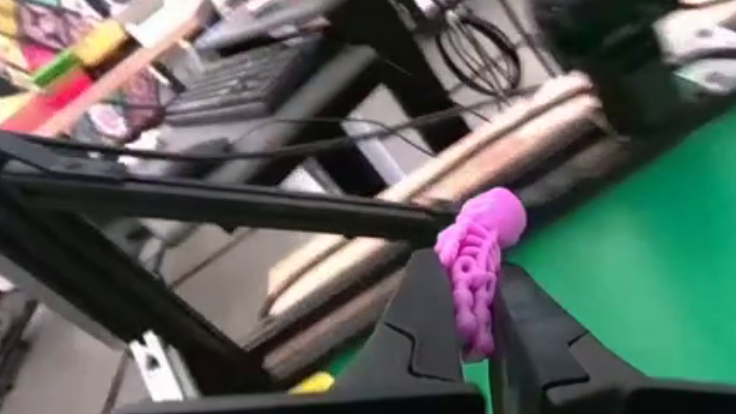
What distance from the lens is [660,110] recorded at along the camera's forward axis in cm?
34.8

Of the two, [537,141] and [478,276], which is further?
[537,141]

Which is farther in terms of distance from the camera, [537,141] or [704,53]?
[537,141]

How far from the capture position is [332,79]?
2.300 feet

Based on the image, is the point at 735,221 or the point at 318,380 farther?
the point at 318,380

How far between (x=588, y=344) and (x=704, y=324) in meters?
0.236

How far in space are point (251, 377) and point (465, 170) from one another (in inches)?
9.17

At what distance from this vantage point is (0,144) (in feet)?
1.038

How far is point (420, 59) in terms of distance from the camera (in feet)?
2.483

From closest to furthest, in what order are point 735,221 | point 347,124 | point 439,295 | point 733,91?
point 439,295, point 735,221, point 733,91, point 347,124

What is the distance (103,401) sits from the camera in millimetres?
2096

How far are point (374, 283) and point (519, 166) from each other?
14.2 cm

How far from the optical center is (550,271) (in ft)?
1.122

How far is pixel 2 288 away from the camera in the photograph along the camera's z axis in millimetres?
3188

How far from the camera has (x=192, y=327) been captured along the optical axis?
1.251 ft

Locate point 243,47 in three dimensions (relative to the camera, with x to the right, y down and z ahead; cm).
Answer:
(-21.7, -28.2, 99.5)

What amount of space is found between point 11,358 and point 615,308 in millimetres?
3272

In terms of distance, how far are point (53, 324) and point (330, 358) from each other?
3.040 meters

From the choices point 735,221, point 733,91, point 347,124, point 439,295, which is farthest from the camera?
point 347,124

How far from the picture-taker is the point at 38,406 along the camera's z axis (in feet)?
7.779

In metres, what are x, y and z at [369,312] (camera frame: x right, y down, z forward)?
(0.002, 0.075, 0.403)

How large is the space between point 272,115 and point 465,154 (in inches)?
12.04

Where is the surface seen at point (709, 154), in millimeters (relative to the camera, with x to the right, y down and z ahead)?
(214, -32, 328)
